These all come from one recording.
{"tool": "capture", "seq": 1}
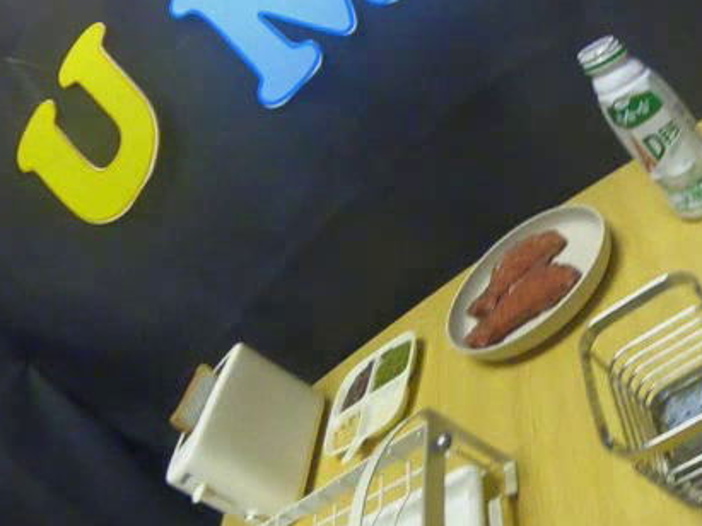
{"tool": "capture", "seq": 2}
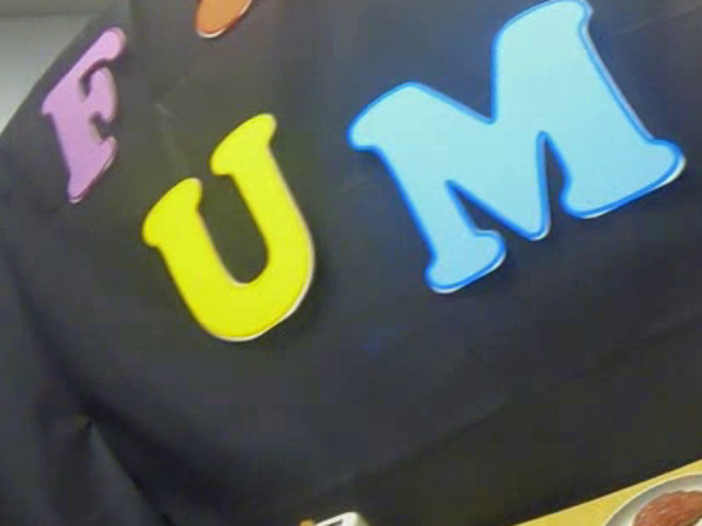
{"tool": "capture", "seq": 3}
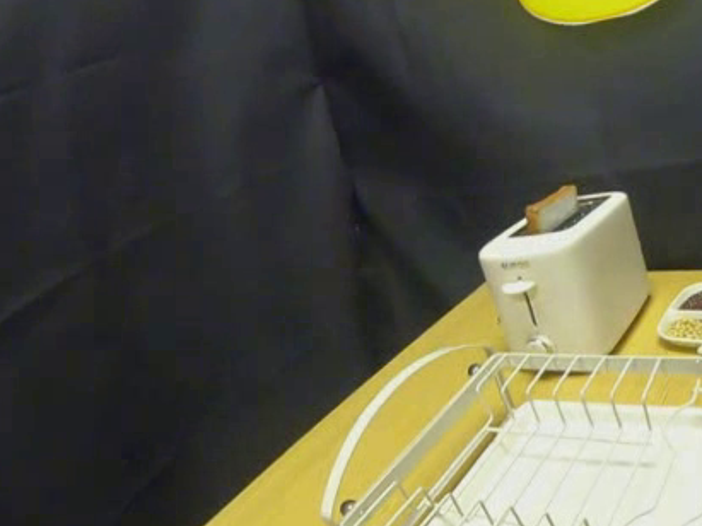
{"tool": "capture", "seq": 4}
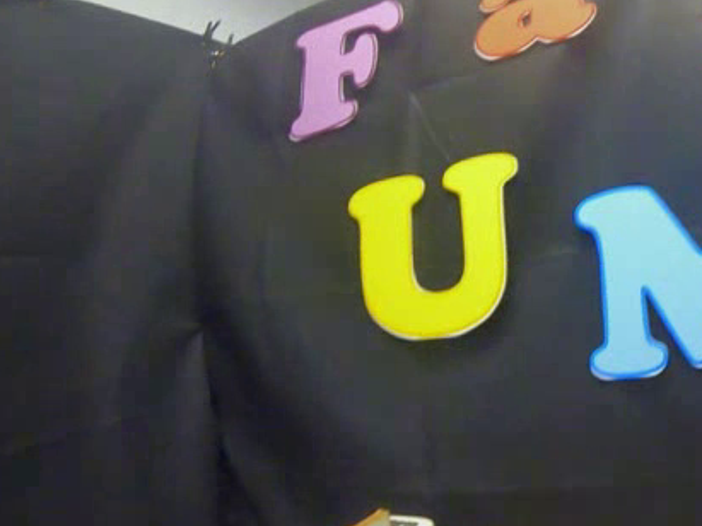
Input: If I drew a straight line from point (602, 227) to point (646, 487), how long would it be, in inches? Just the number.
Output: 17
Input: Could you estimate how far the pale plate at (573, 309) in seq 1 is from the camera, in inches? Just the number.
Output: 17
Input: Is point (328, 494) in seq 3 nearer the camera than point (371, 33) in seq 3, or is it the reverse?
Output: point (328, 494) in seq 3
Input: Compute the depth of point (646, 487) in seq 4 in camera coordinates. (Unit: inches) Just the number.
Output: 24
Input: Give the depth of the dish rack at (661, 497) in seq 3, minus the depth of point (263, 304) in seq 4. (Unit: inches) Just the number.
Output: -31
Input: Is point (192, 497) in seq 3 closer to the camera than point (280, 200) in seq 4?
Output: Yes
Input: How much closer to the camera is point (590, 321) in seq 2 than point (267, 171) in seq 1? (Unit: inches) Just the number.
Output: 6
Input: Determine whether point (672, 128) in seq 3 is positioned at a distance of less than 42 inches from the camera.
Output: Yes
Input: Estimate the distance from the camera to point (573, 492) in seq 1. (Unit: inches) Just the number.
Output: 12
